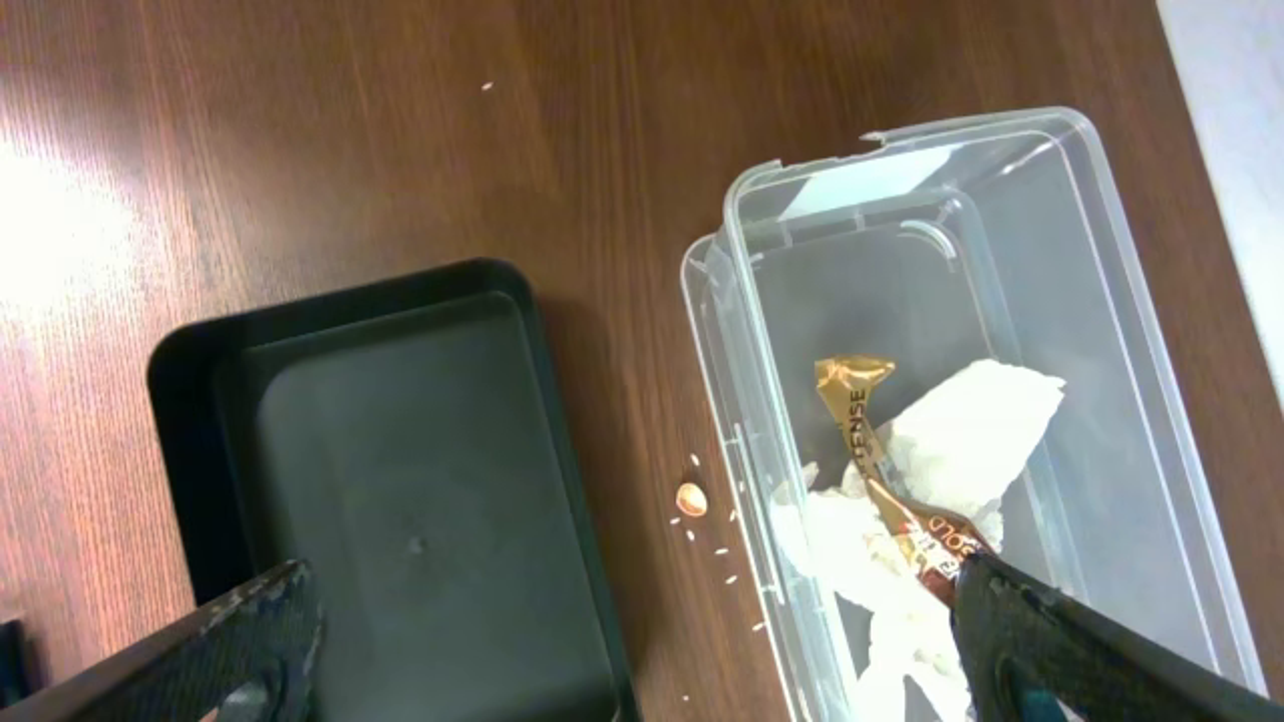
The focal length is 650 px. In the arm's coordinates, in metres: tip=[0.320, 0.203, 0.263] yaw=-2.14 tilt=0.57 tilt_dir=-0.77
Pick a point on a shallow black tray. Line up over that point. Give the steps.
Shallow black tray: at (402, 502)
Spot straight below the gripper: (579, 474)
Error right in the picture: about -0.095 m
Error up in the picture: about -0.016 m
Picture right, in the arm's axes = (cos(yaw), sin(yaw)) = (cos(-2.14), sin(-2.14)) = (-0.539, -0.842)
Picture up, in the arm's axes = (-sin(yaw), cos(yaw)) = (0.842, -0.539)
Move = error right * picture right + error up * picture up = -0.095 * (-0.539, -0.842) + (-0.016) * (0.842, -0.539) = (0.038, 0.089) m
Goal = tip + move = (0.320, 0.203) + (0.038, 0.089) = (0.358, 0.292) m
Length of the move = sqrt(0.038^2 + 0.089^2) = 0.097 m
Lined up already (within 0.02 m)? 0.097 >= 0.02, so no
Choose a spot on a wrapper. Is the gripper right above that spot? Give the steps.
Wrapper: at (867, 432)
Spot straight below the gripper: (579, 474)
Error right in the picture: about 0.161 m
Error up in the picture: about 0.025 m
Picture right, in the arm's axes = (cos(yaw), sin(yaw)) = (cos(-2.14), sin(-2.14)) = (-0.539, -0.842)
Picture up, in the arm's axes = (-sin(yaw), cos(yaw)) = (0.842, -0.539)
Move = error right * picture right + error up * picture up = 0.161 * (-0.539, -0.842) + 0.025 * (0.842, -0.539) = (-0.066, -0.149) m
Goal = tip + move = (0.320, 0.203) + (-0.066, -0.149) = (0.254, 0.054) m
Length of the move = sqrt((-0.066)^2 + (-0.149)^2) = 0.163 m
Lined up (within 0.02 m)? 0.163 >= 0.02, so no
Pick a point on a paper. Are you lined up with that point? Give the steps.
Paper: at (986, 432)
Spot straight below the gripper: (579, 474)
Error right in the picture: about 0.225 m
Error up in the picture: about 0.025 m
Picture right, in the arm's axes = (cos(yaw), sin(yaw)) = (cos(-2.14), sin(-2.14)) = (-0.539, -0.842)
Picture up, in the arm's axes = (-sin(yaw), cos(yaw)) = (0.842, -0.539)
Move = error right * picture right + error up * picture up = 0.225 * (-0.539, -0.842) + 0.025 * (0.842, -0.539) = (-0.100, -0.203) m
Goal = tip + move = (0.320, 0.203) + (-0.100, -0.203) = (0.220, 0.000) m
Length of the move = sqrt((-0.100)^2 + (-0.203)^2) = 0.226 m
Lined up (within 0.02 m)? 0.226 >= 0.02, so no
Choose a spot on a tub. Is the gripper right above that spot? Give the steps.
Tub: at (1124, 382)
Spot straight below the gripper: (579, 474)
Error right in the picture: about 0.267 m
Error up in the picture: about 0.050 m
Picture right, in the arm's axes = (cos(yaw), sin(yaw)) = (cos(-2.14), sin(-2.14)) = (-0.539, -0.842)
Picture up, in the arm's axes = (-sin(yaw), cos(yaw)) = (0.842, -0.539)
Move = error right * picture right + error up * picture up = 0.267 * (-0.539, -0.842) + 0.050 * (0.842, -0.539) = (-0.102, -0.252) m
Goal = tip + move = (0.320, 0.203) + (-0.102, -0.252) = (0.218, -0.049) m
Length of the move = sqrt((-0.102)^2 + (-0.252)^2) = 0.272 m
Lined up (within 0.02 m)? 0.272 >= 0.02, so no
